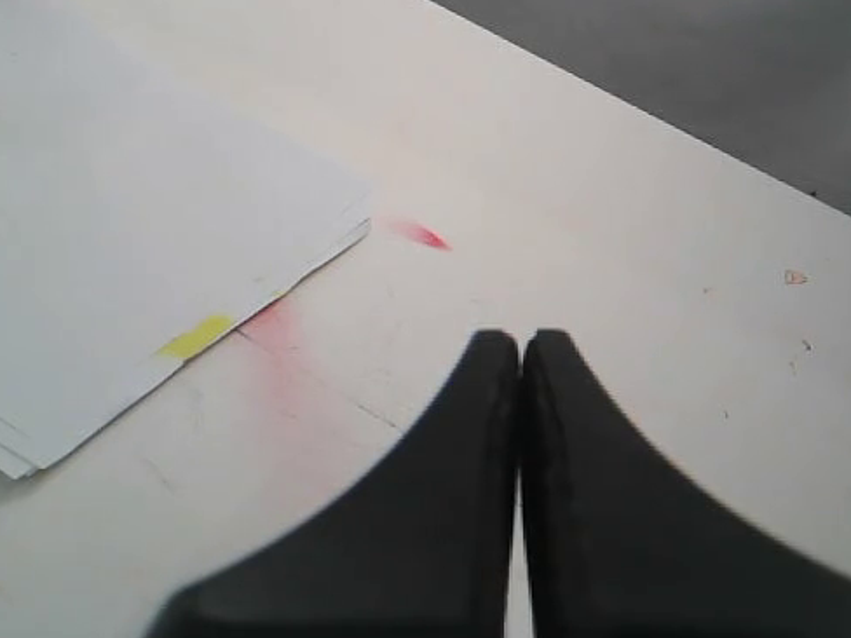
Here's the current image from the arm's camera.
> Is the paper at (x=131, y=218) right of the gripper or left of it?
left
> The paper at (x=131, y=218): how far in front of the fingers, along the direction the hand points, in inches?
9.9
